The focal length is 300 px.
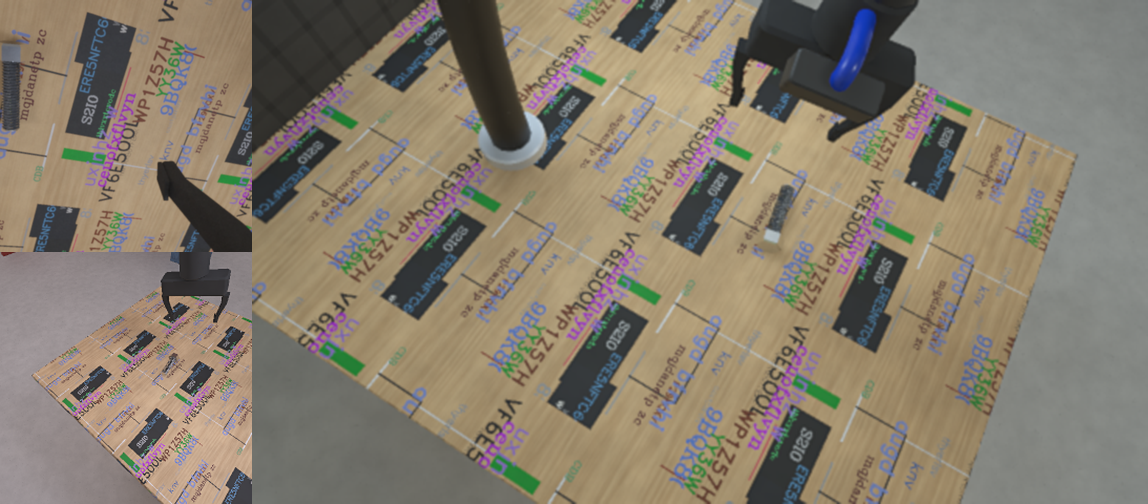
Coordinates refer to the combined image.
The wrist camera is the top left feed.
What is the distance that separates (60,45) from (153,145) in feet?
0.597

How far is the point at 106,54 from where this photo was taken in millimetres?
358

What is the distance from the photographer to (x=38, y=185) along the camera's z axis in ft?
1.284

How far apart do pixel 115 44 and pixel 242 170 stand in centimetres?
29.1

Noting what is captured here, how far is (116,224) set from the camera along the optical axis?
0.455 metres

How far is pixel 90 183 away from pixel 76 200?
0.032 metres

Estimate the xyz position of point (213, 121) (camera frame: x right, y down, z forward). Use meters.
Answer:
(0.122, -0.007, 0.441)

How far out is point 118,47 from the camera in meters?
0.360

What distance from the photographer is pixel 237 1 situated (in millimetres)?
388

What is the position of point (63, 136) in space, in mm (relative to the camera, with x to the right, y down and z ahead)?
(-79, 13, 378)

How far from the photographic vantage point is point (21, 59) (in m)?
0.301

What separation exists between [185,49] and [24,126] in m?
0.219

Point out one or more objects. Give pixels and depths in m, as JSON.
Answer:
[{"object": "bolt", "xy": [10, 79], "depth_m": 0.311}]

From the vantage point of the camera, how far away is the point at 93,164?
1.330 ft

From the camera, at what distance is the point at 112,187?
429 millimetres
